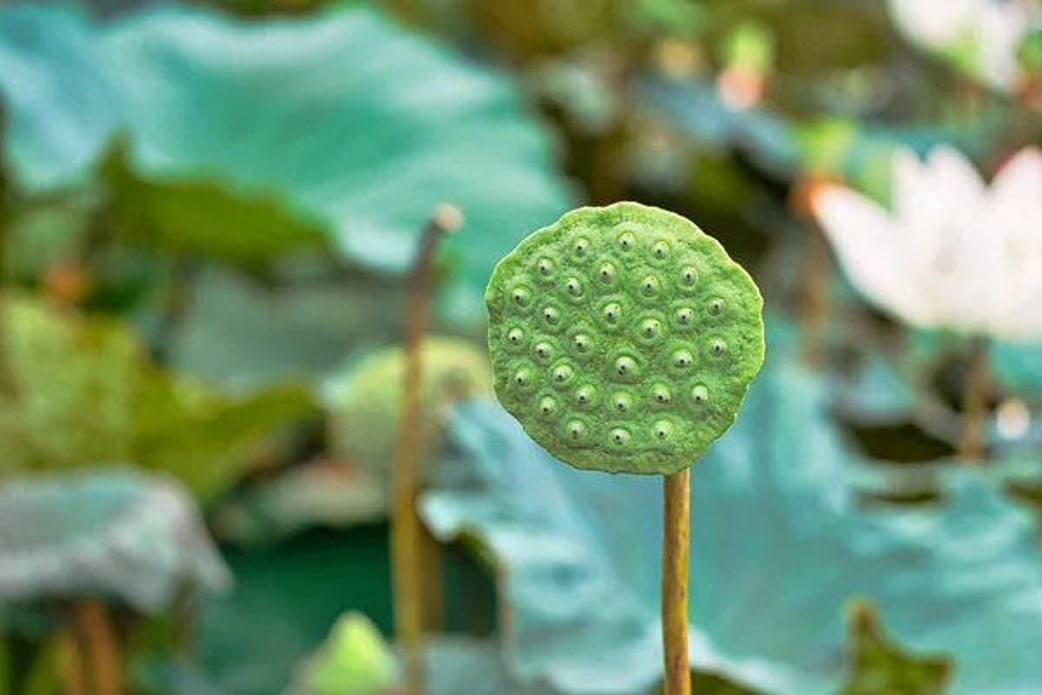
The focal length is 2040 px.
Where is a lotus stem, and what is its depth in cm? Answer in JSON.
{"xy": [811, 277], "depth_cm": 154.0}
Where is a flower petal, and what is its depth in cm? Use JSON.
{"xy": [870, 252], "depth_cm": 117.7}
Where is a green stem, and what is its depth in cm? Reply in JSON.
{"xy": [975, 400], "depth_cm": 119.2}
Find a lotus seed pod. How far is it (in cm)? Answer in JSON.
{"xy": [624, 339], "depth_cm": 68.0}
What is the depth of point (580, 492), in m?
1.106
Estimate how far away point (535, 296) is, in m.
0.679
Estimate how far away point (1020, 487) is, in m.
1.231
